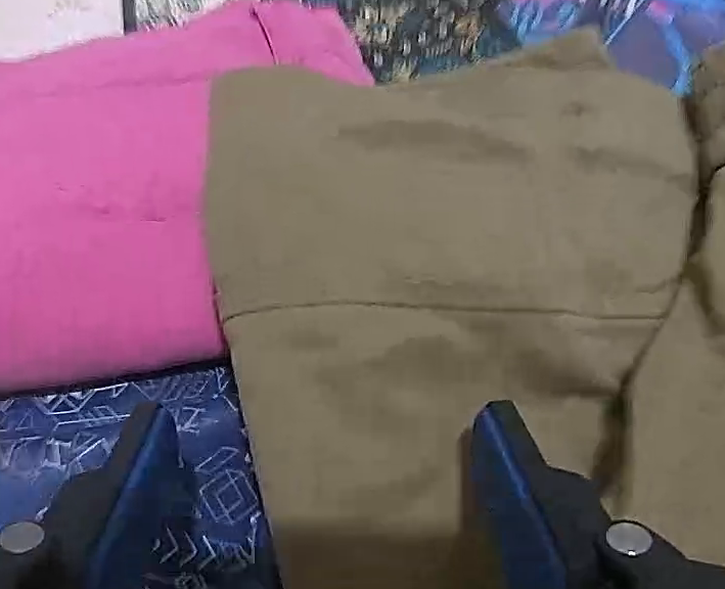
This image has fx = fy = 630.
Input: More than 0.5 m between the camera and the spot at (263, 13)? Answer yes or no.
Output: No
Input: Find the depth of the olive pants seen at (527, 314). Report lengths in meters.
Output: Around 0.144 m
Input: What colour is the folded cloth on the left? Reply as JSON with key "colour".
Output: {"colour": "pink"}
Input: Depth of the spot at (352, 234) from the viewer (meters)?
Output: Around 0.147 m
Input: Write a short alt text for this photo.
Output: A two-jawed gripper reaches toward folded fabric lying on a patterned surface.
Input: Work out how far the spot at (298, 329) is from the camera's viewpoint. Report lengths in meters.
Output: Around 0.138 m
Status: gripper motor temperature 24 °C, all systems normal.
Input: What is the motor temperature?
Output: 24 °C
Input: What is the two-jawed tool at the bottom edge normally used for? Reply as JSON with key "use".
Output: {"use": "gripping and picking up objects"}
